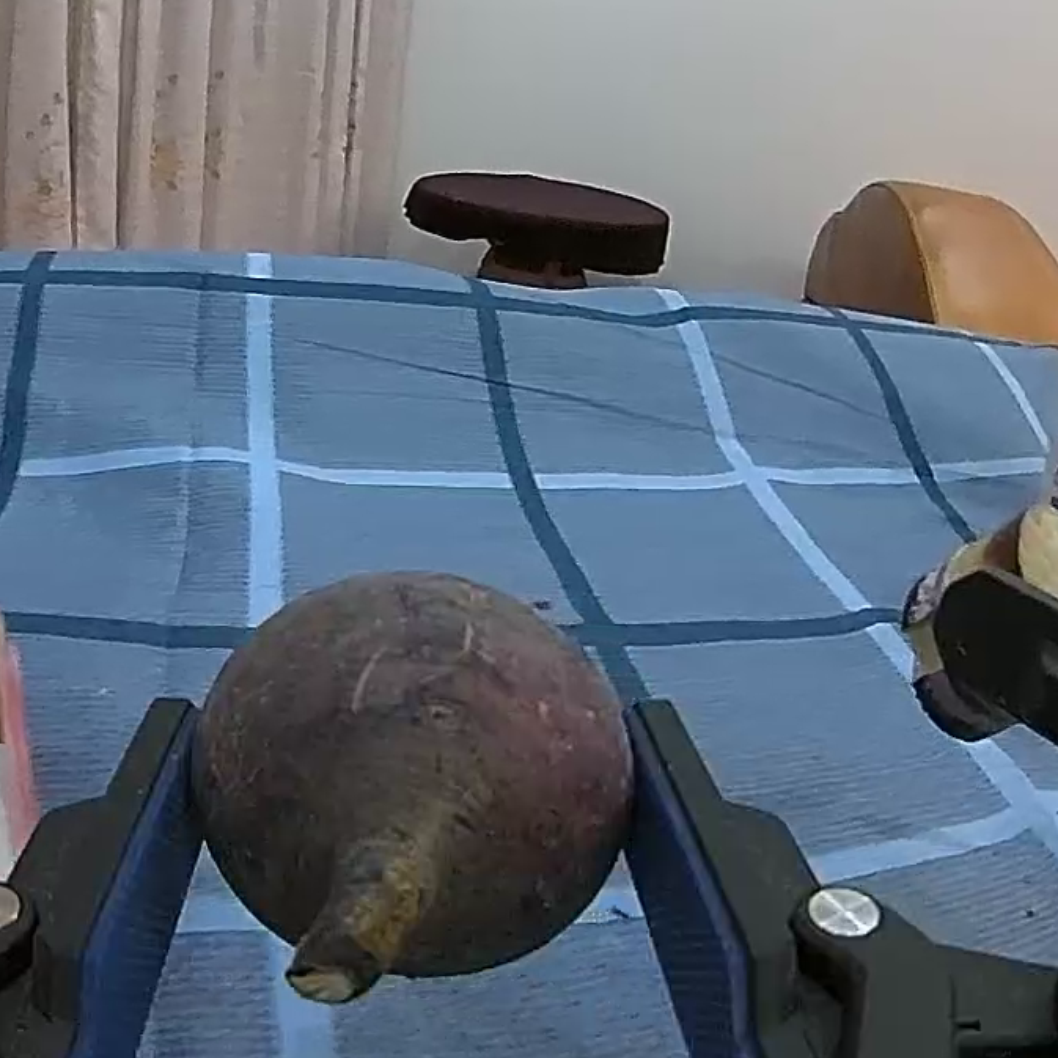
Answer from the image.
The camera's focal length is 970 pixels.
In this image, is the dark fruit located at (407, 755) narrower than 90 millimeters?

Yep

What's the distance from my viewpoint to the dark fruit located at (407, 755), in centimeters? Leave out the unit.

8.9

